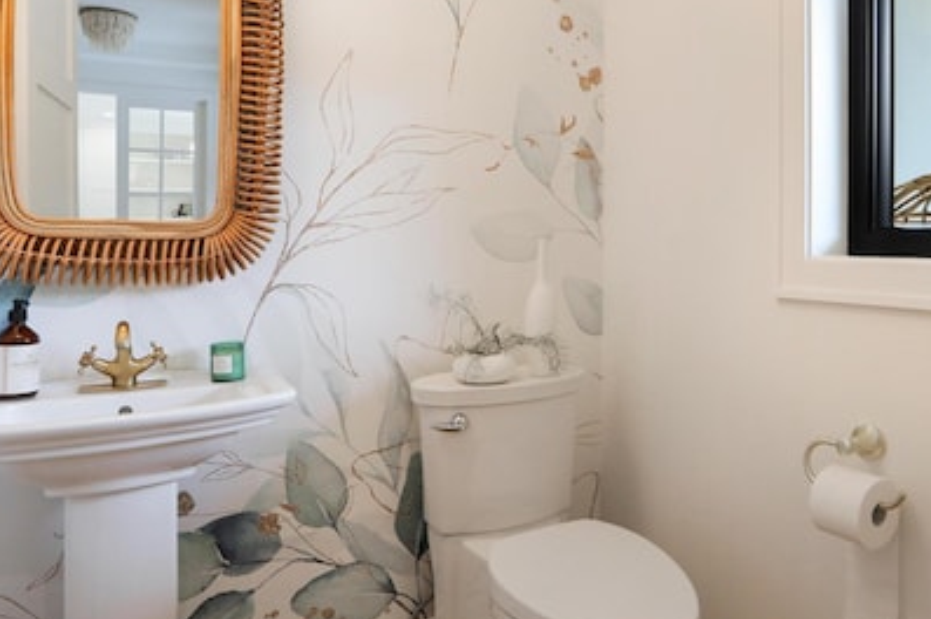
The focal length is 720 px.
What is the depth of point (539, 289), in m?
1.82
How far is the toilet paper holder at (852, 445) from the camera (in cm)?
134.1
